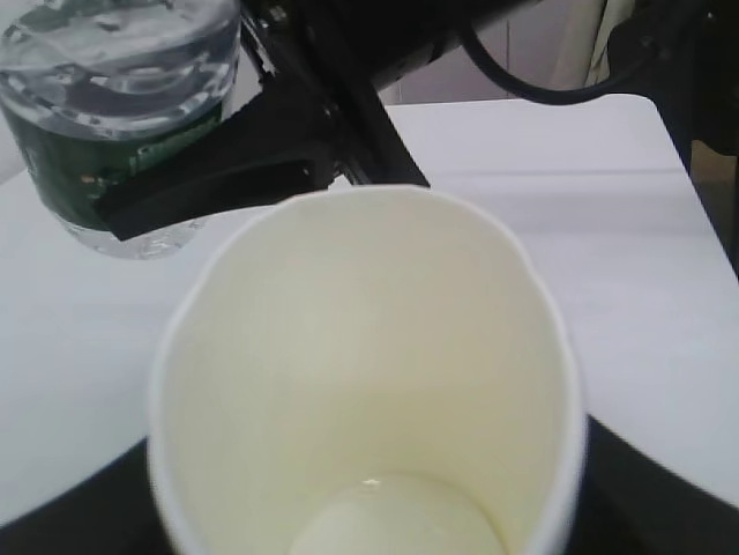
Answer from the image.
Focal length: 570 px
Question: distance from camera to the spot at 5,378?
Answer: 30.3 centimetres.

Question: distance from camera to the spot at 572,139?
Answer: 46.7 centimetres.

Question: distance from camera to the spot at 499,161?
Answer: 45.2 centimetres.

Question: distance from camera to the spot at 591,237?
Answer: 35.1 centimetres.

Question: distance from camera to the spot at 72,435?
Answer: 26.6 centimetres.

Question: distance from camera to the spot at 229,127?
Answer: 15.7 centimetres.

